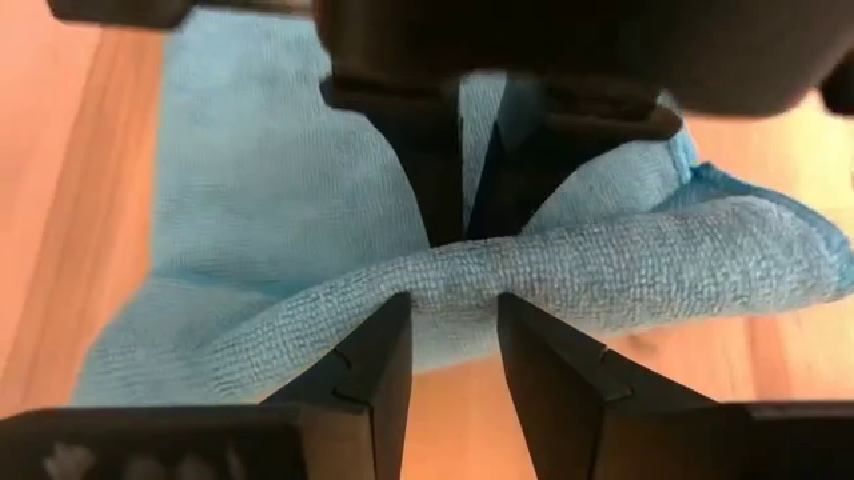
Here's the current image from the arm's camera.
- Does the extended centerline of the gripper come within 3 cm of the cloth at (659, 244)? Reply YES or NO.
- NO.
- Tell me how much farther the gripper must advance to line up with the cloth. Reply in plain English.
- Only counting the approach direction, the cloth is forward of the fingertip plane by 1.2 cm.
